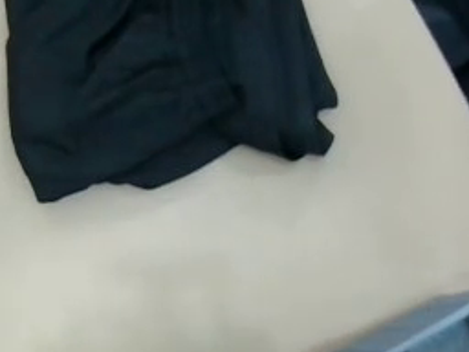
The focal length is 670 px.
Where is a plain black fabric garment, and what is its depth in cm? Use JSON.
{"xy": [165, 50], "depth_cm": 48.3}
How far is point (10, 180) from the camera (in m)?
0.507
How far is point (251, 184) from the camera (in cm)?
51.5
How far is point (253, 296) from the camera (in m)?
0.504
